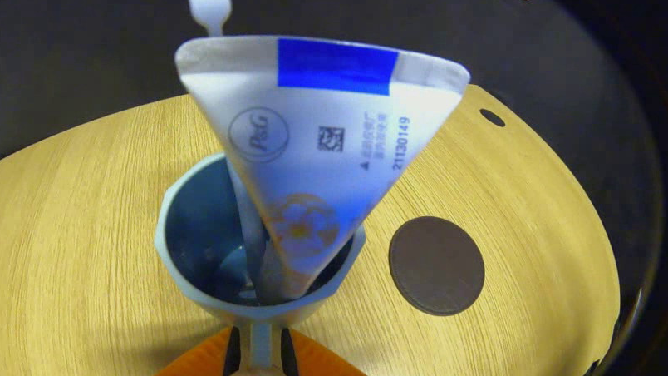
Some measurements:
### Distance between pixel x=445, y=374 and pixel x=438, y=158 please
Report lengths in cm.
About 25.2 cm

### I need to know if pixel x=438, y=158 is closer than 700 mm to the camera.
Yep

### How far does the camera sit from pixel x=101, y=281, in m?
About 0.140 m

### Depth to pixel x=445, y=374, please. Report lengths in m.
About 0.140 m

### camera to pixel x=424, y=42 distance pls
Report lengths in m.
About 0.381 m

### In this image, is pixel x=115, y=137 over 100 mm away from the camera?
Yep

